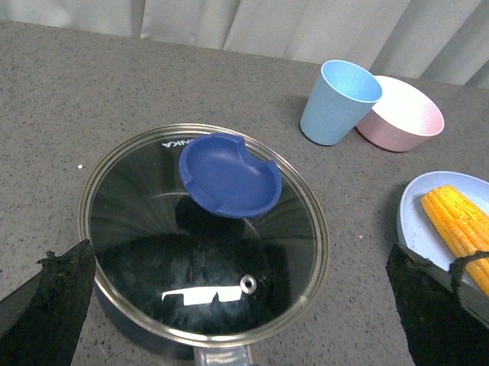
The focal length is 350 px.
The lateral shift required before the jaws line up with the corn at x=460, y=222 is 24.6 centimetres right.
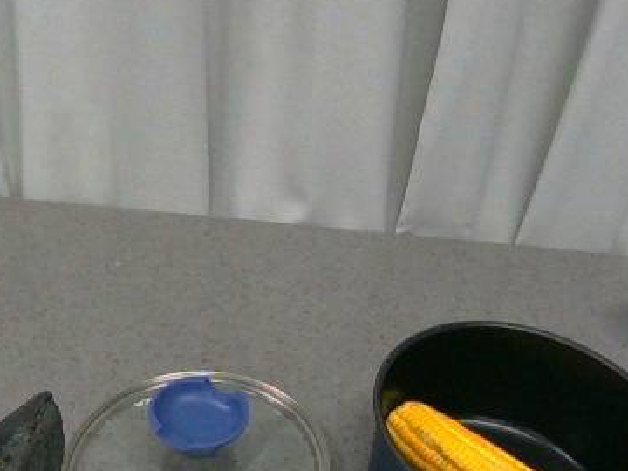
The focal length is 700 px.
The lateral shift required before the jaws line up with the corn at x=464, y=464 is 8.7 centimetres right.
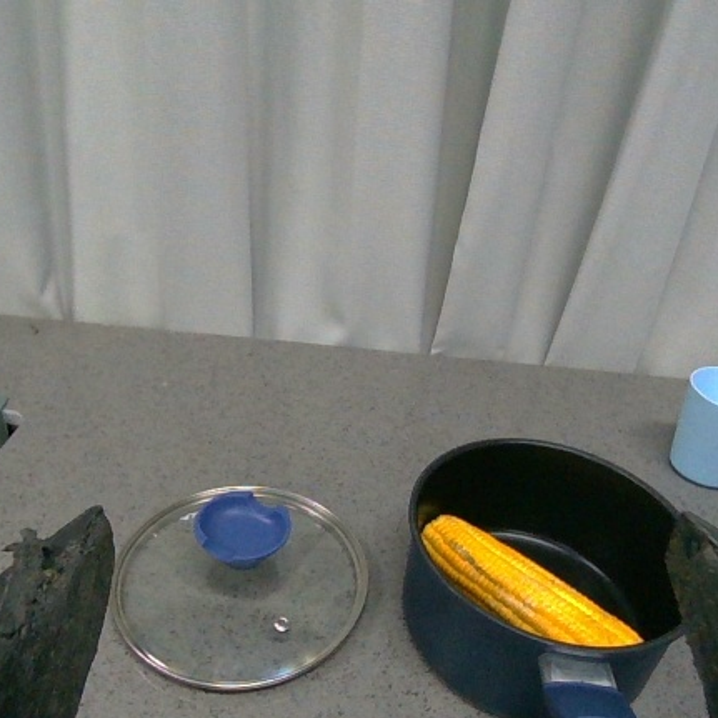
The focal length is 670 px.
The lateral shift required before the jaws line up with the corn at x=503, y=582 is 9.0 centimetres right.
